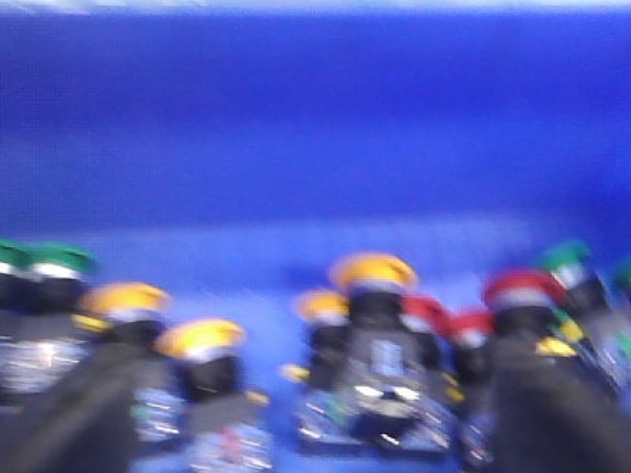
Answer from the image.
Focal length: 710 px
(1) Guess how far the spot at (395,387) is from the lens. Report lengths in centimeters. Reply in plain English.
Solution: Relative to the camera, the spot at (395,387) sits at a depth of 29 centimeters.
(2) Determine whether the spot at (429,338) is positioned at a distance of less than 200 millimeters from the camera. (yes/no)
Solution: no
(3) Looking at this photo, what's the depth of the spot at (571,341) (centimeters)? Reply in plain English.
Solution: The camera is separated from the spot at (571,341) by 34 centimeters.
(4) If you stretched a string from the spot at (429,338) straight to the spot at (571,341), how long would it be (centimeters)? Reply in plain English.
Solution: Going straight from the spot at (429,338) to the spot at (571,341) covers 7 centimeters.
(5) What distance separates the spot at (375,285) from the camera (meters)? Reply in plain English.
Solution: The camera sees the spot at (375,285) at a depth of 0.32 meters.
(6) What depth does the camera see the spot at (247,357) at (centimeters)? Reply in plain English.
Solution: Seen from the camera, the spot at (247,357) lies at a depth of 36 centimeters.
